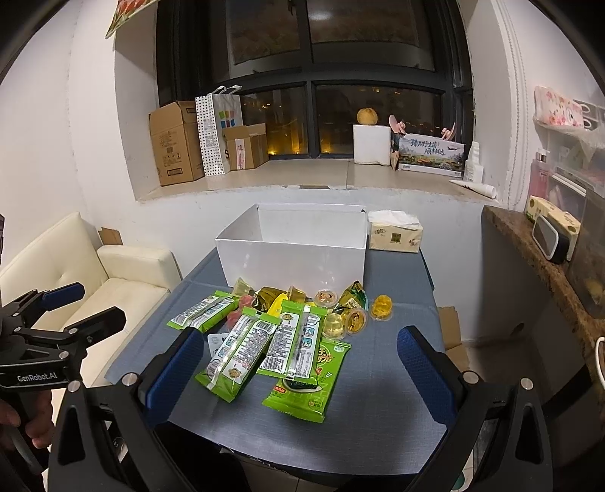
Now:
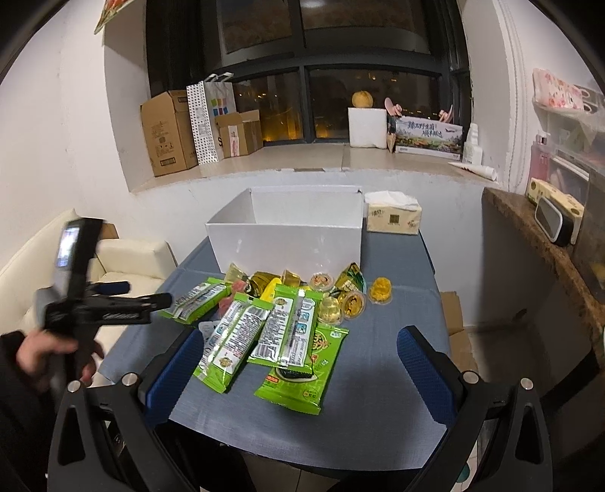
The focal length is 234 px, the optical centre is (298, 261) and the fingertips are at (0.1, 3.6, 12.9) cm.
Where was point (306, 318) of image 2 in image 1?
[311, 333]
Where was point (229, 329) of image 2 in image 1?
[238, 342]
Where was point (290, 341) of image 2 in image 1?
[296, 354]
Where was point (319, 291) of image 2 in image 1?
[323, 308]
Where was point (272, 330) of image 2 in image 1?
[280, 344]
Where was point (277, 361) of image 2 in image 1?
[284, 373]
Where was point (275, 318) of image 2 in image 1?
[282, 333]
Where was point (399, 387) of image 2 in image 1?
[397, 399]
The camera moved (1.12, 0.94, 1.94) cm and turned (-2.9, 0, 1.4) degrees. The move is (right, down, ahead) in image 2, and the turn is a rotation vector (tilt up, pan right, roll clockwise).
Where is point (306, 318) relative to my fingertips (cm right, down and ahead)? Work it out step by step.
In image 1: (311, 333)
Lens distortion: small
Without the rotation = (311, 333) rotated by (2.9, 0, -1.4) degrees = (312, 320)
Parallax in x = 312 − 306 = 6 px, too small to triangulate
Depth ≈ 32.5 cm
Right of the camera = (x − centre x) × depth / focal length = (306 − 298) × 32.5 / 234 = 1.1 cm
Down from the camera = (y − centre y) × depth / focal length = (318 − 261) × 32.5 / 234 = 7.9 cm
Offset = (right, down, depth) − fingertips = (1.1, 7.9, 32.5) − (0.1, 3.6, 12.9) = (1.0, 4.3, 19.6) cm
Between the fingers? no
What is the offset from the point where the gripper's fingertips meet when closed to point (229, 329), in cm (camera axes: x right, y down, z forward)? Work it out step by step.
In image 1: (238, 342)
Lens distortion: small
Without the rotation = (238, 342) rotated by (2.9, 0, -1.4) degrees = (241, 330)
Parallax in x = 241 − 229 = 12 px
Pixels from centre = 241 − 298 = -57 px
Depth = (focal length × move right − pixels from centre × move ahead) / parallax = (234 × 1.12 − (-57) × 1.94) / 12 = (262.08 − (-110.58)) / 12 = 372.66 / 12 = 31.1 cm
Right of the camera ≈ -9.7 cm
Down from the camera ≈ 9.6 cm
Offset = (right, down, depth) − fingertips = (-9.7, 9.6, 31.1) − (0.1, 3.6, 12.9) = (-9.8, 6.0, 18.2) cm
Between the fingers? no
